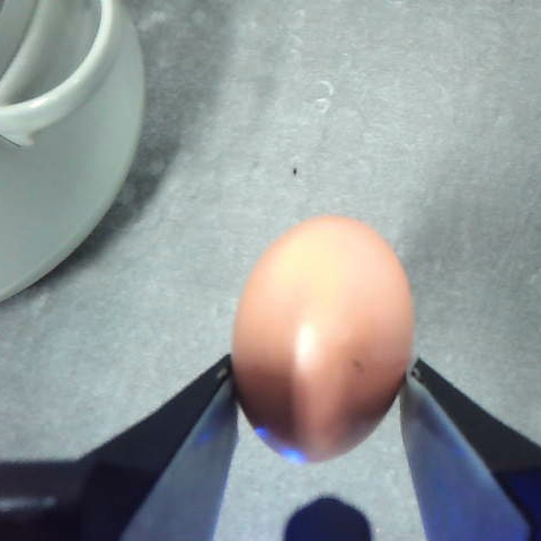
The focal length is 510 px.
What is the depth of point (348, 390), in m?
0.102
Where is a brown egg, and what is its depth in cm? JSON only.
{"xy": [325, 324], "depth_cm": 10.2}
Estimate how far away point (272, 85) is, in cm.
31.8
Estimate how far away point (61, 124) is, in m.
0.214
